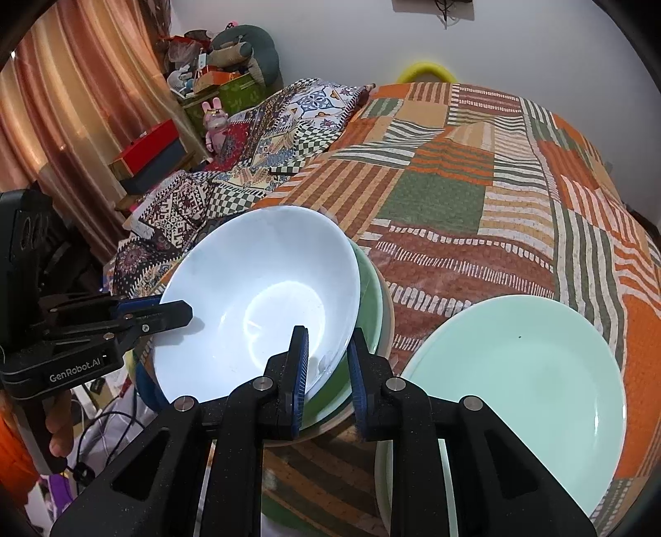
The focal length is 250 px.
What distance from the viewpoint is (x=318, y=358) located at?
0.144m

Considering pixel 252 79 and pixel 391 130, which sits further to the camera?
pixel 252 79

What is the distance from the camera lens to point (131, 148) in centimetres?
63.4

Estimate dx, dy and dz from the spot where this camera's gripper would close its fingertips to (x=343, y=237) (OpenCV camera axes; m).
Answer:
(0.010, -0.056, 0.005)

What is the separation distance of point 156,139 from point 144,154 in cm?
7.5

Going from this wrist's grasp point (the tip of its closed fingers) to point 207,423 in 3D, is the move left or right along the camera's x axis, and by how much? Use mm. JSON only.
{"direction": "left", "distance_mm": 37}

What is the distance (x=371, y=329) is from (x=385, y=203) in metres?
0.192

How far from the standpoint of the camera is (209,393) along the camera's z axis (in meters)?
0.140

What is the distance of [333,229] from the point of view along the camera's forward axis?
5.56 inches

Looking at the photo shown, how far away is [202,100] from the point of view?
43.25 inches

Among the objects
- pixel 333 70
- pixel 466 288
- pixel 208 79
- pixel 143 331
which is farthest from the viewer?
pixel 333 70

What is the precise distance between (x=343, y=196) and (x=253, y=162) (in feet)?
1.586

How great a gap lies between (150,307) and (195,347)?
0.142ft

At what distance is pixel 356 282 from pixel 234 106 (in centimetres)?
150.3

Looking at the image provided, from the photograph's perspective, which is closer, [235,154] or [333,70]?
[235,154]

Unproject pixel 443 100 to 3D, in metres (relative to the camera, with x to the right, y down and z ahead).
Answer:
(0.317, -0.458, 0.502)

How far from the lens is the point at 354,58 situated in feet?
3.453

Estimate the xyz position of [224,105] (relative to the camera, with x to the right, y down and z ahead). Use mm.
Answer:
(-555, -951, 1131)

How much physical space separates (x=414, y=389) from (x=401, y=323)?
114 millimetres

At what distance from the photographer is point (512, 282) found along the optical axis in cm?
16.4

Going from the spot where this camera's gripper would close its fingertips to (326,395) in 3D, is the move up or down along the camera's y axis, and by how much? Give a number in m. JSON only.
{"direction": "down", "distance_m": 0.020}

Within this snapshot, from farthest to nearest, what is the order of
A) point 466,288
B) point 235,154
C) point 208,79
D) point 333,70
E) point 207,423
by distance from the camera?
point 333,70 → point 208,79 → point 235,154 → point 466,288 → point 207,423

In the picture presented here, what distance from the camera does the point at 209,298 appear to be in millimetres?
180

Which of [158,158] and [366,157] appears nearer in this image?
[366,157]

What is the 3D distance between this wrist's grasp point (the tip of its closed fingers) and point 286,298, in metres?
0.061

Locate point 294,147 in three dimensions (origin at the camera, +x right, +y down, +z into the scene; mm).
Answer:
(-70, -309, 566)

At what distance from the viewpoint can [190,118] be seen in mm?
1241
